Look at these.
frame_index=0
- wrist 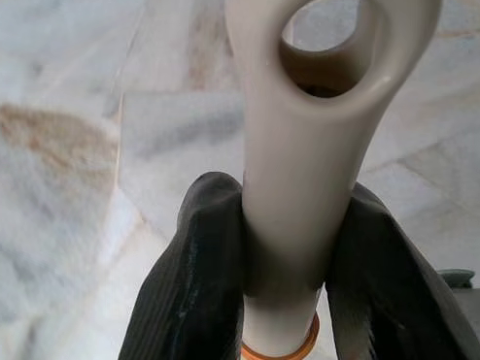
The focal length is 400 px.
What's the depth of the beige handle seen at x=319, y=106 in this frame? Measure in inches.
2.3 inches
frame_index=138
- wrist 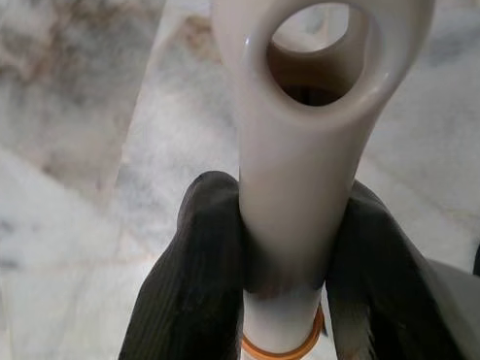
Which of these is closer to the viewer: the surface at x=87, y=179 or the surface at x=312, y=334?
the surface at x=312, y=334
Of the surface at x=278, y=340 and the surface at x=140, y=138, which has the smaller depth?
the surface at x=278, y=340
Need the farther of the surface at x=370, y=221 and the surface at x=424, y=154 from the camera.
the surface at x=424, y=154
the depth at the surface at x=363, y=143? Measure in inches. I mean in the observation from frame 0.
2.5 inches
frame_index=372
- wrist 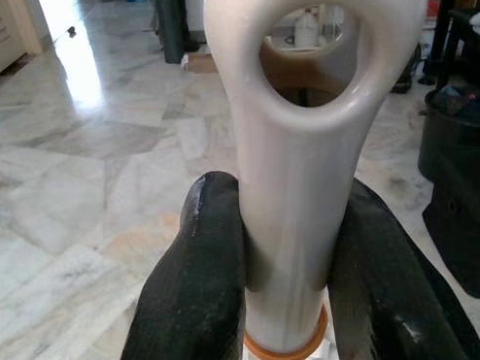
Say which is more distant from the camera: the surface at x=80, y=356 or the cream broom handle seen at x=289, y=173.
the surface at x=80, y=356
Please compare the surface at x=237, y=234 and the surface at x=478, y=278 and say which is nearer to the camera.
the surface at x=237, y=234
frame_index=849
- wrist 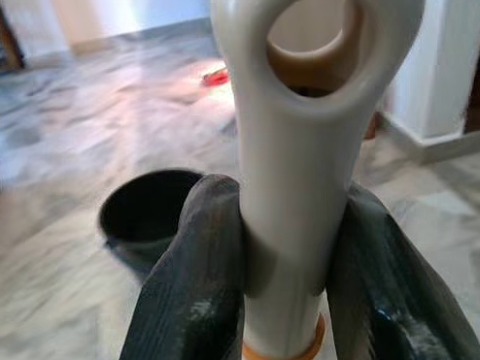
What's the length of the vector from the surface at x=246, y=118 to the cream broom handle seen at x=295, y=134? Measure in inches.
0.3 inches
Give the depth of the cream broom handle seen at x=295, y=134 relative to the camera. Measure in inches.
2.4 inches
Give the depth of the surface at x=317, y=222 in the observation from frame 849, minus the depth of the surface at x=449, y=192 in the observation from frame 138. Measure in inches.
-21.6 inches
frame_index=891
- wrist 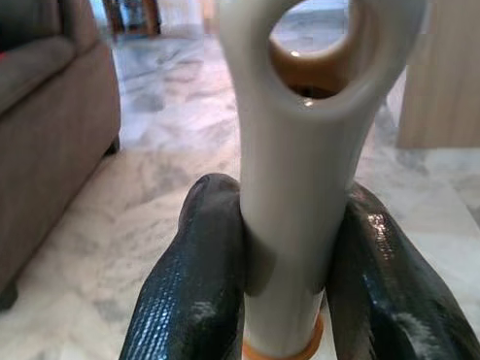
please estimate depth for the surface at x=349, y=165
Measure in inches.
2.8 inches
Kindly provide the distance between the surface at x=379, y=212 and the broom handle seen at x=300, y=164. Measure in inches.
1.2 inches
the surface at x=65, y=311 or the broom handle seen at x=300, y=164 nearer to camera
the broom handle seen at x=300, y=164
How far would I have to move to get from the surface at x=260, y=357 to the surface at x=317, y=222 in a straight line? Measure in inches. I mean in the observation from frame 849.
2.0 inches
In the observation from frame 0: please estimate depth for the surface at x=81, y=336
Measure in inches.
28.2 inches
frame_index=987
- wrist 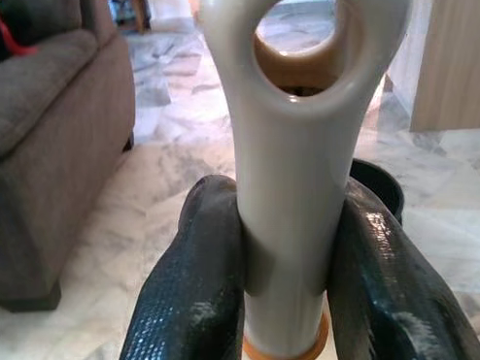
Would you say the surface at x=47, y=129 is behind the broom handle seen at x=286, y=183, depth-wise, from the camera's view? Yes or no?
yes
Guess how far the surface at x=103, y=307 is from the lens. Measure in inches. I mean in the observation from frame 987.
40.9 inches
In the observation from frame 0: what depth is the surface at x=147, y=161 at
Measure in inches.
28.9 inches
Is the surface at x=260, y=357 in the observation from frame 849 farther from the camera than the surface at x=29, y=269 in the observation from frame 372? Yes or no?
no
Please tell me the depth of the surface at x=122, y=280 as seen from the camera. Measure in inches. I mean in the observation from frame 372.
43.6 inches
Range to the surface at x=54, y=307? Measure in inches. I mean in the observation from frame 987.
41.1 inches
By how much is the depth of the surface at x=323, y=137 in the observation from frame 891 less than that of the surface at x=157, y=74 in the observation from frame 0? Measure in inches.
27.5 inches
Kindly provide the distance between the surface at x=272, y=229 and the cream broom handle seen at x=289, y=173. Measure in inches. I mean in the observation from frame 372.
0.5 inches
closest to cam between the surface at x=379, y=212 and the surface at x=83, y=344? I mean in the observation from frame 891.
the surface at x=379, y=212
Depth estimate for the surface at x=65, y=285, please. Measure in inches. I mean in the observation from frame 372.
43.6 inches
